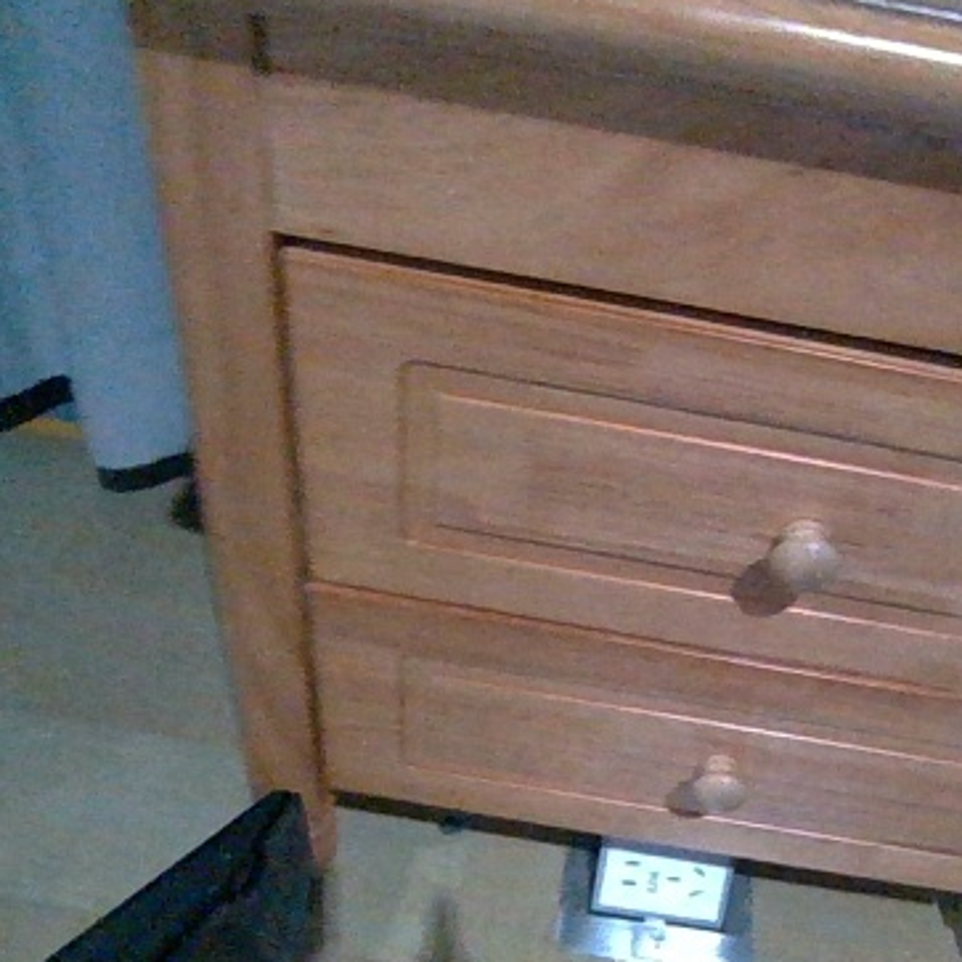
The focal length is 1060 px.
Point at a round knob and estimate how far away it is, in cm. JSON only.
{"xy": [801, 560], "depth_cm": 36.2}
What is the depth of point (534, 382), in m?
0.34
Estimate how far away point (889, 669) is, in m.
0.42
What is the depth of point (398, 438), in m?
0.37
